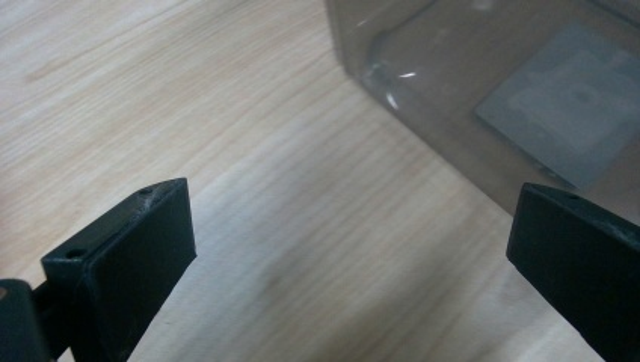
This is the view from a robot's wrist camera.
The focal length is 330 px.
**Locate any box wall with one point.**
(x=446, y=122)

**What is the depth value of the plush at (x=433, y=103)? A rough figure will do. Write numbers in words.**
Not in this picture.

